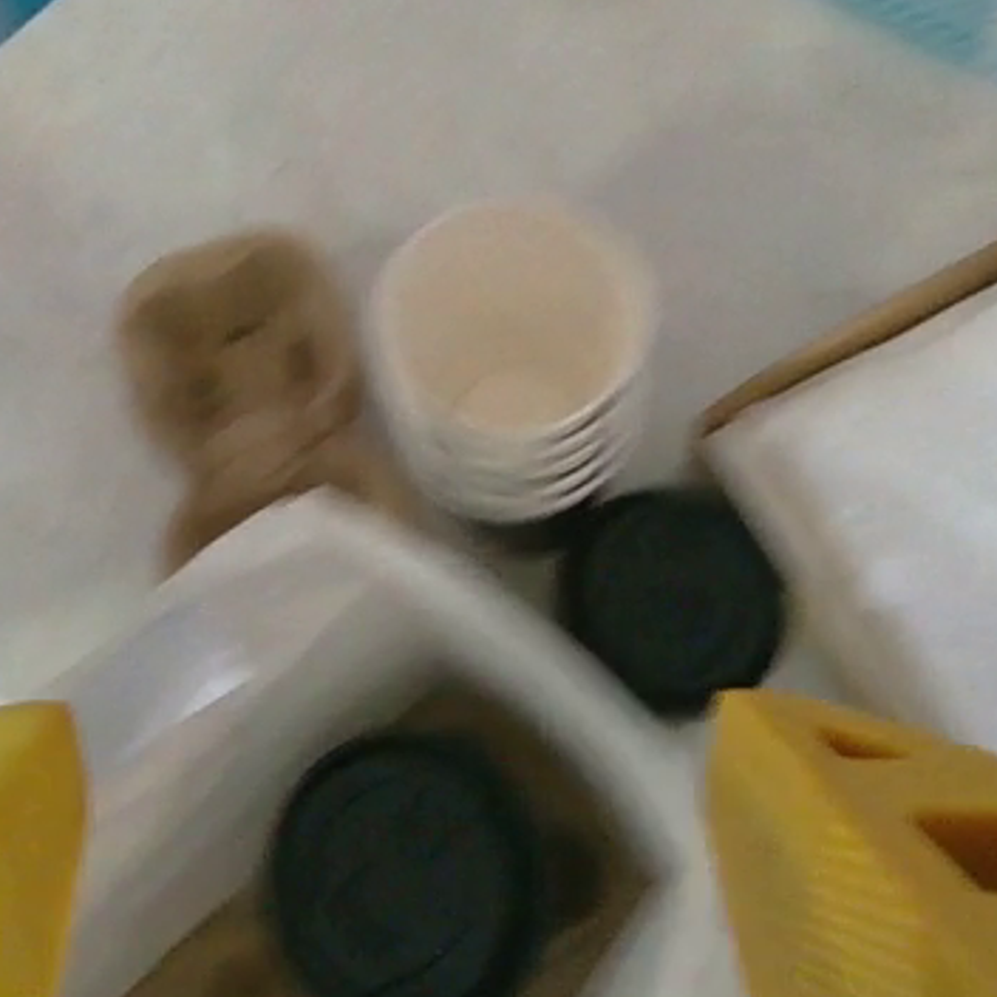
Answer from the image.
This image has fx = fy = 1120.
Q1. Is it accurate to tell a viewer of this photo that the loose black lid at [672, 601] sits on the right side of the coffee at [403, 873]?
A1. yes

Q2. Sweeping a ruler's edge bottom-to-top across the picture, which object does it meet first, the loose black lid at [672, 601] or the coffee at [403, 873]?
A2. the coffee

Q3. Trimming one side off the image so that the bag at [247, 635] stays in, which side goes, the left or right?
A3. right

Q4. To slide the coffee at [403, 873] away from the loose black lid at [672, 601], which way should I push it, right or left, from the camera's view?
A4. left

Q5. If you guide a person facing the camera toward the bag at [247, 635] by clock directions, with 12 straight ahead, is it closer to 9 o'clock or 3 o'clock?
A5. 3 o'clock

